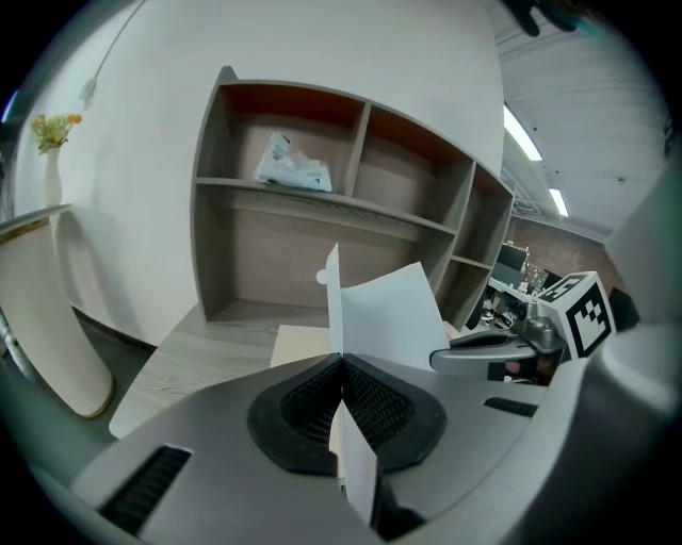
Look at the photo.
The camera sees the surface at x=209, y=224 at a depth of 31.0 cm.
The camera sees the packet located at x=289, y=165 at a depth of 24.6 cm.
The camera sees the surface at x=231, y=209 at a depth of 36.8 cm.
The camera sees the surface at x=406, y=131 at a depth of 29.2 cm.
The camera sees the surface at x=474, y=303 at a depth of 49.6 cm.
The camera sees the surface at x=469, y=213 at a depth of 48.8 cm.
